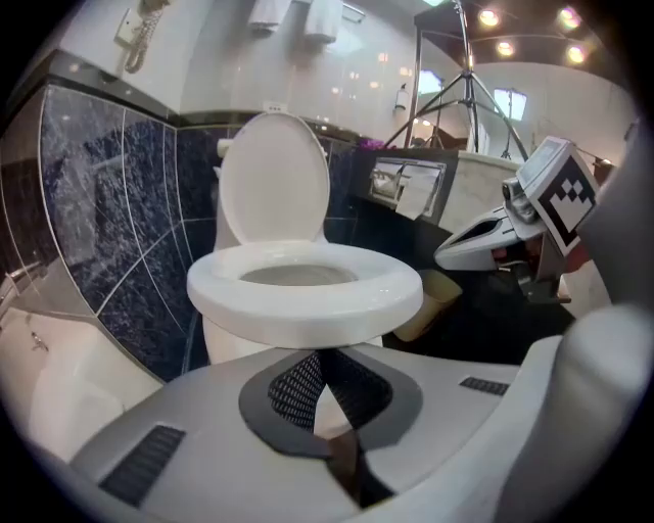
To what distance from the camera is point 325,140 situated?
2.037 ft

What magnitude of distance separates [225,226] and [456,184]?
0.69 meters

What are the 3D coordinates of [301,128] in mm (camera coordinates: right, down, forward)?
(-69, -436, 417)

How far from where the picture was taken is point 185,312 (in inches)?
20.80

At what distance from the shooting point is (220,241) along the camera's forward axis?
495 millimetres

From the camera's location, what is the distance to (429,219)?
0.41 m

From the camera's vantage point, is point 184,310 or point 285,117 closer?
point 285,117

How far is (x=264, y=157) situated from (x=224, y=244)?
31.6 centimetres

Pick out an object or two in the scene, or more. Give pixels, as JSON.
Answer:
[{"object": "seat", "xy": [308, 297]}]

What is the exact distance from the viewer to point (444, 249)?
0.533ft

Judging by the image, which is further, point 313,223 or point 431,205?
point 313,223

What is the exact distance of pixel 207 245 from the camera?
667mm

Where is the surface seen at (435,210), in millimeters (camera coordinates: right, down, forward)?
(336, -146, 390)

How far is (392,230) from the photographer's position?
3.493 feet

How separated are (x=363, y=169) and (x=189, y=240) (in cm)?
90.5

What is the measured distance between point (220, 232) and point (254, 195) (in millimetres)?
190

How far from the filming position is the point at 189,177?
0.49m

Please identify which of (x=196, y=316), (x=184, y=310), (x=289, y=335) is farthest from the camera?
(x=196, y=316)
